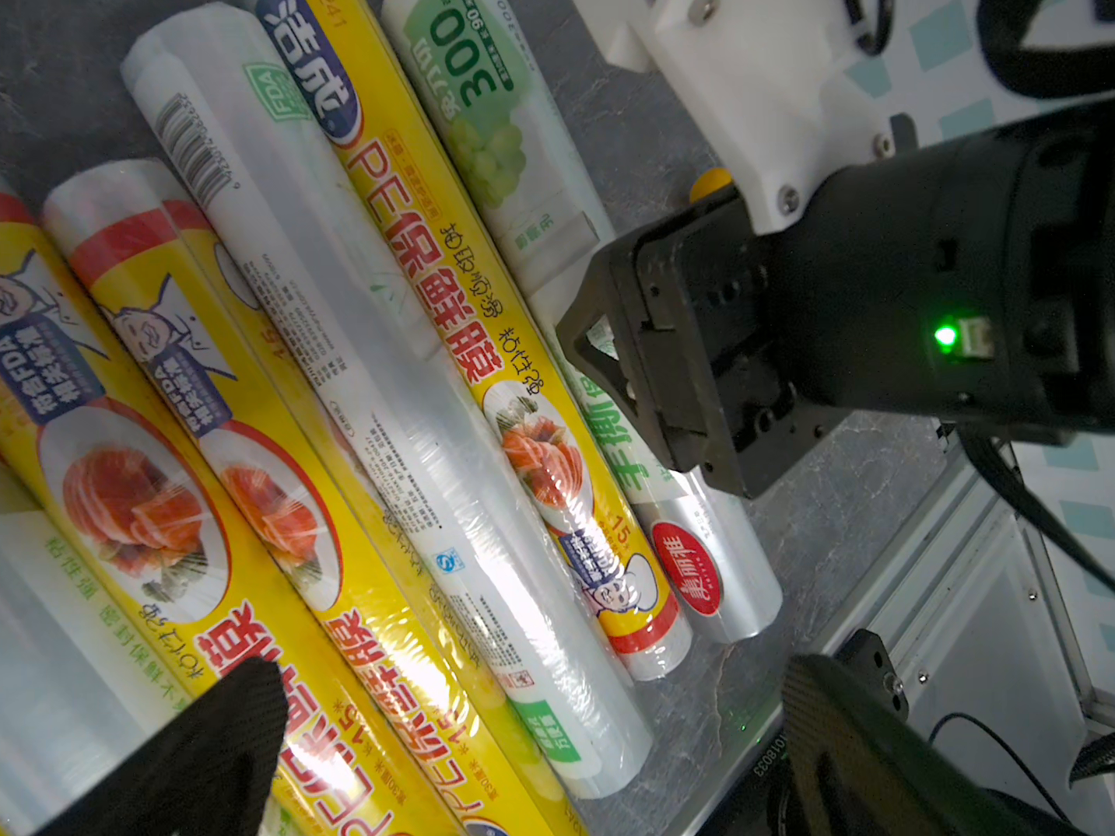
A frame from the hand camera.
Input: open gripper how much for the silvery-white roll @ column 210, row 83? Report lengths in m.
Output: About 0.04 metres.
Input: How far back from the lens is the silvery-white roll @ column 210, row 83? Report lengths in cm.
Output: That's 16 centimetres.
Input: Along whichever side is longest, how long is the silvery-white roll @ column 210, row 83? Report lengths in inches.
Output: Best guess, 12 inches.
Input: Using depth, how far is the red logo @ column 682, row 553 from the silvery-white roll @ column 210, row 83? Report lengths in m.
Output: ~0.24 metres
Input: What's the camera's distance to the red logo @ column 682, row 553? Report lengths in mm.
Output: Roughly 239 millimetres.
